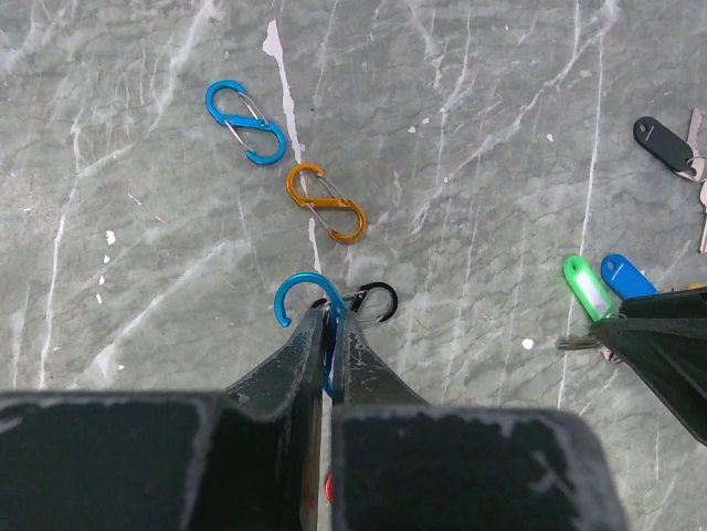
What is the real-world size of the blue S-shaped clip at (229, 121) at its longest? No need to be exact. 2 inches.
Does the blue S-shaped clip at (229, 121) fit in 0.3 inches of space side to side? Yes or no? No.
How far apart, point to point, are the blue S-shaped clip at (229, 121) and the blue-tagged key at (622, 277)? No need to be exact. 10 inches.
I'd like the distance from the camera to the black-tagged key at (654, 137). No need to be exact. 11 inches.
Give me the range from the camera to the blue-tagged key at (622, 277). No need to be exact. 11 inches.
